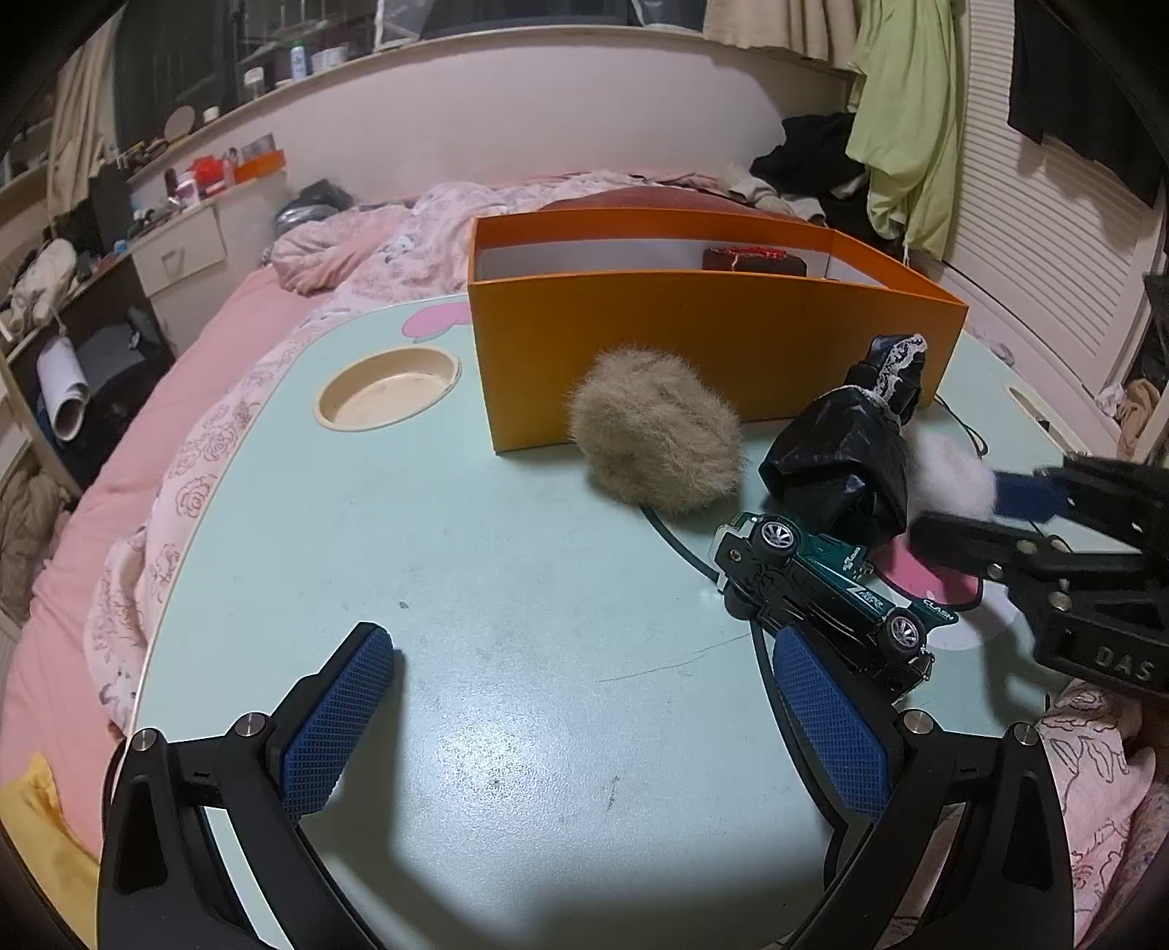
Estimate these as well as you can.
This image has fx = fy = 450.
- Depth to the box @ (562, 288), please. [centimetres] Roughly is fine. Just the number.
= 12
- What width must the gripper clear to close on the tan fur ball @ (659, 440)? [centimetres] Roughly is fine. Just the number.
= 5
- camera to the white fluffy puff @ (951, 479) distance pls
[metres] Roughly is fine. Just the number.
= 0.13
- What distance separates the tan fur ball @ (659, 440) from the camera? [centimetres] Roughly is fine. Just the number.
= 12
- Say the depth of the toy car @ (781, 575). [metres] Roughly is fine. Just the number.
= 0.10
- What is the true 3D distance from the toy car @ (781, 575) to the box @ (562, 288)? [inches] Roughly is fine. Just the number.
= 4
